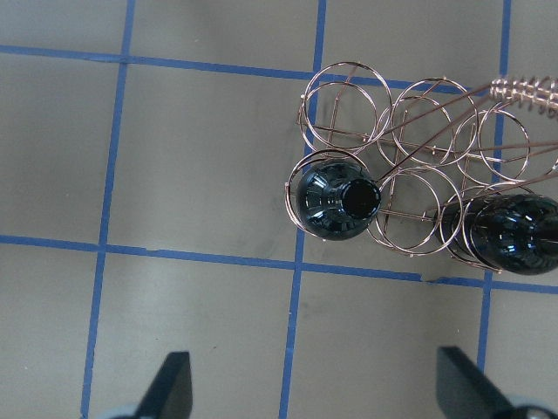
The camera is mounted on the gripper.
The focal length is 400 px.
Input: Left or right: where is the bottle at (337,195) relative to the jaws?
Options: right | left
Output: right
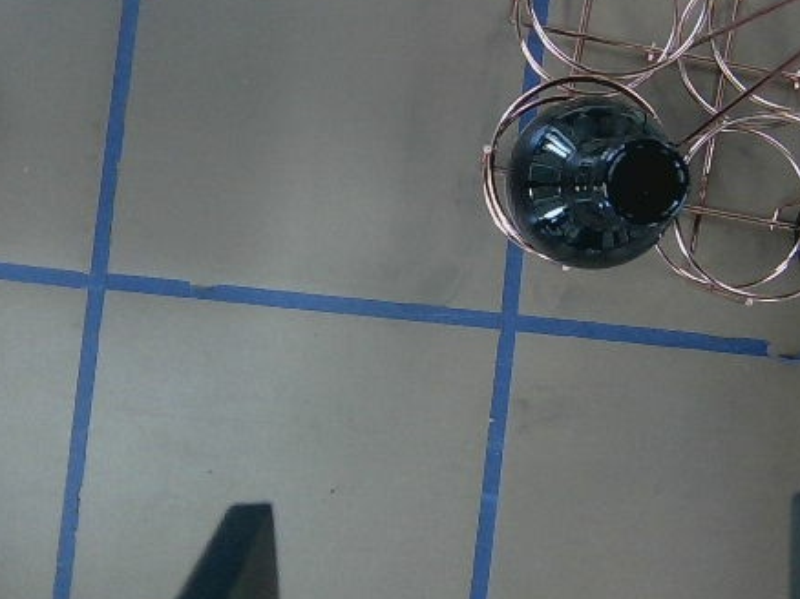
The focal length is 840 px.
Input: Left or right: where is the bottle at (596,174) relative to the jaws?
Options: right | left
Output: right
